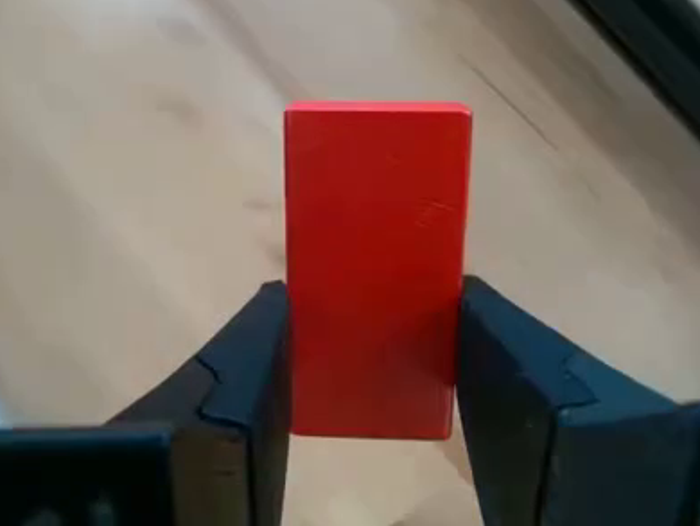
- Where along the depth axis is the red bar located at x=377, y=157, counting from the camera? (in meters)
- ~0.091m
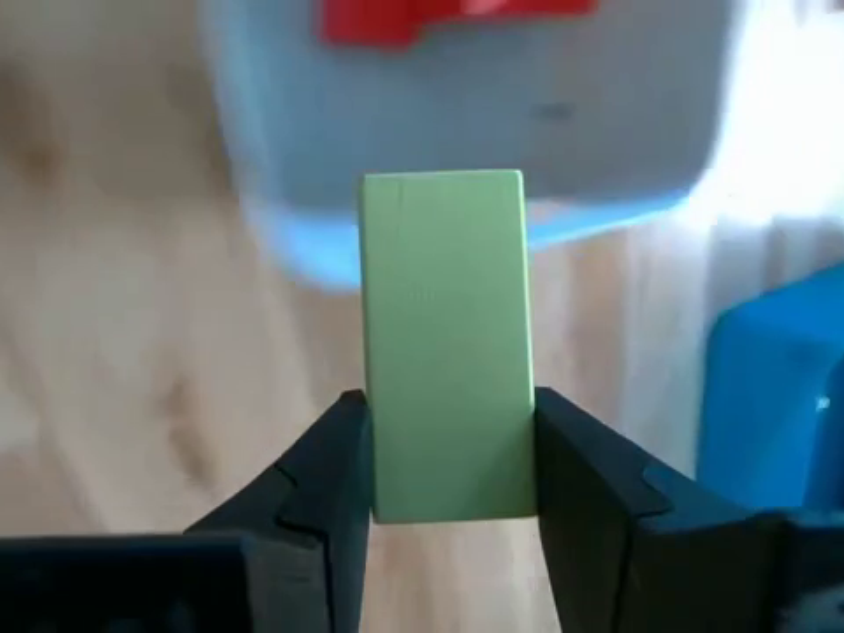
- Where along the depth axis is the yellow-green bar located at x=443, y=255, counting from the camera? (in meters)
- ~0.091m
